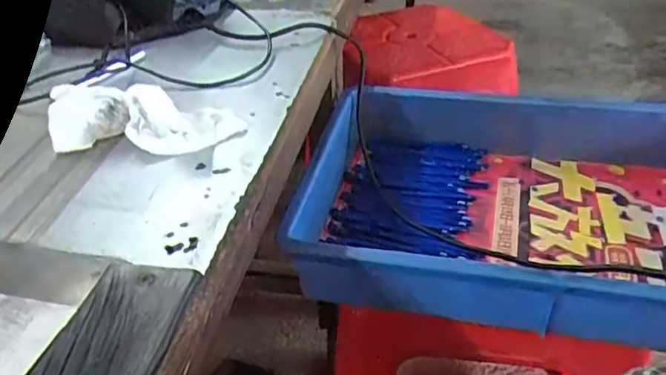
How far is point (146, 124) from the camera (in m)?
0.408
